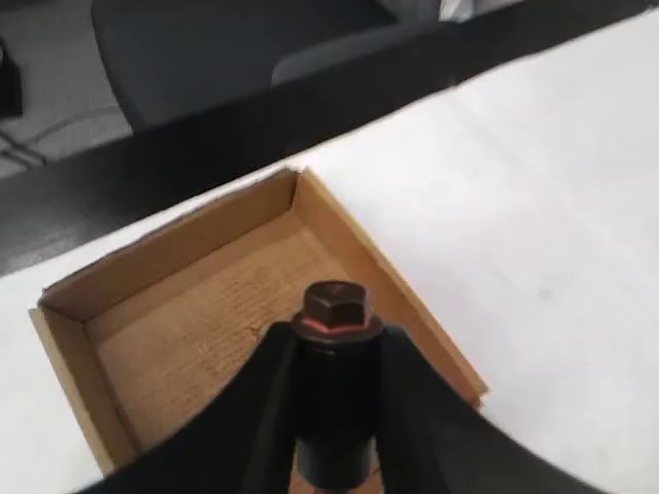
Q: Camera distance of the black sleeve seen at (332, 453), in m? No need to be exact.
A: roughly 0.11 m
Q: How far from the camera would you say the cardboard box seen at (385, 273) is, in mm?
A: roughly 265 mm
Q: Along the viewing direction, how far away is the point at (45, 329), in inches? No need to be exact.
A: roughly 9 in
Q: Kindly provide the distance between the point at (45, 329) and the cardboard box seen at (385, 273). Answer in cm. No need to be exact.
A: roughly 17 cm
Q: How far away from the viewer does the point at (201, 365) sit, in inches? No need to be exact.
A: roughly 11 in
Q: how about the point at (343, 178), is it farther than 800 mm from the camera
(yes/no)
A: no
